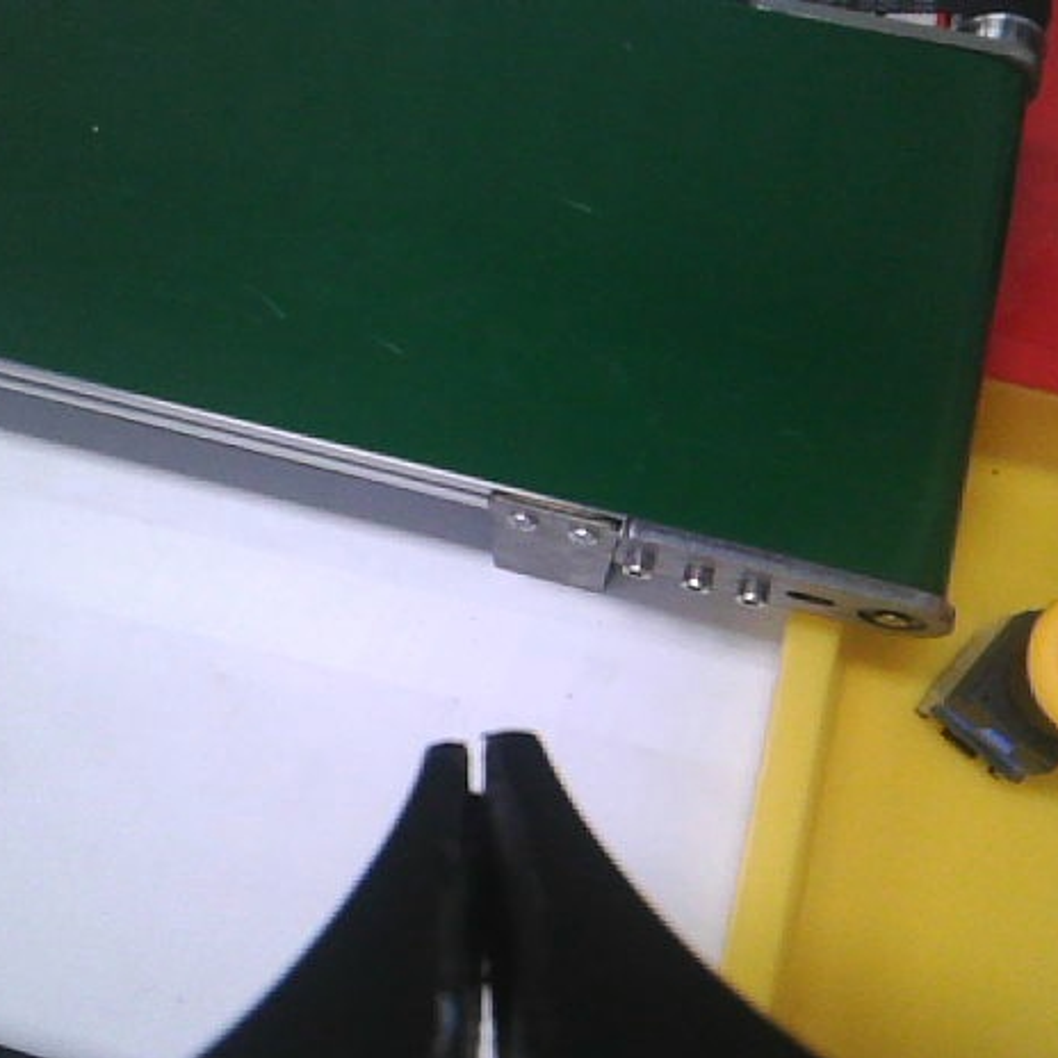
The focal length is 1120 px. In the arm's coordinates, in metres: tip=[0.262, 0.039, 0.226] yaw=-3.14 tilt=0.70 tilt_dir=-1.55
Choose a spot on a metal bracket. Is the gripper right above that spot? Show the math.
Metal bracket: pixel (555, 541)
Spot straight below the gripper: (514, 885)
Error right in the image ≈ 0.013 m
Error up in the image ≈ 0.083 m
Image right, in the arm's axes = (cos(yaw), sin(yaw)) = (cos(-3.14), sin(-3.14)) = (-1.000, -0.002)
Image up, in the arm's axes = (-sin(yaw), cos(yaw)) = (0.002, -1.000)
Move = error right · image right + error up · image up = 0.013 · (-1.000, -0.002) + 0.083 · (0.002, -1.000) = (-0.013, -0.083) m
Target = tip + move = (0.262, 0.039) + (-0.013, -0.083) = (0.249, -0.044) m
Length of the move = √((-0.013)² + (-0.083)²) = 0.084 m
Lined up (within 0.02 m)? 0.084 ≥ 0.02, so no
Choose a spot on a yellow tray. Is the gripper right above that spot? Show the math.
Yellow tray: pixel (954, 929)
Spot straight below the gripper: (514, 885)
Error right in the image ≈ 0.118 m
Error up in the image ≈ -0.012 m
Image right, in the arm's axes = (cos(yaw), sin(yaw)) = (cos(-3.14), sin(-3.14)) = (-1.000, -0.002)
Image up, in the arm's axes = (-sin(yaw), cos(yaw)) = (0.002, -1.000)
Move = error right · image right + error up · image up = 0.118 · (-1.000, -0.002) + (-0.012) · (0.002, -1.000) = (-0.118, 0.012) m
Target = tip + move = (0.262, 0.039) + (-0.118, 0.012) = (0.144, 0.051) m
Length of the move = √((-0.118)² + 0.012²) = 0.119 m
Lined up (within 0.02 m)? 0.119 ≥ 0.02, so no
